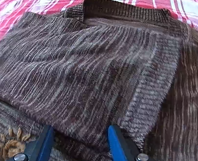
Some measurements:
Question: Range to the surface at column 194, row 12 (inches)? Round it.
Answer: 8 inches.

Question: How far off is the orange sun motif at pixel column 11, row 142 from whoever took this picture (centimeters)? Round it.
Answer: 12 centimeters.

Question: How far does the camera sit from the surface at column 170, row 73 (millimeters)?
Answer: 129 millimeters from the camera.

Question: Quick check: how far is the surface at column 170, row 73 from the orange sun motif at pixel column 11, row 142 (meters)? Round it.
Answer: Roughly 0.16 meters.

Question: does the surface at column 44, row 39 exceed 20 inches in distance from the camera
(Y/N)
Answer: N.

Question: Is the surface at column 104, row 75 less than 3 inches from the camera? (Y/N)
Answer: N.

